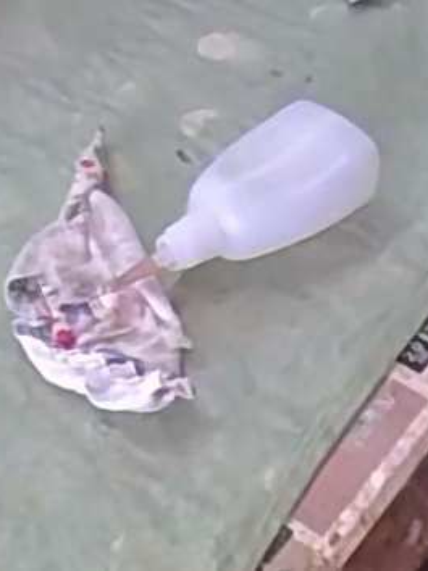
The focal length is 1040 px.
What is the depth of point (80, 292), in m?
0.334
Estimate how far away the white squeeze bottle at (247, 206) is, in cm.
34.8
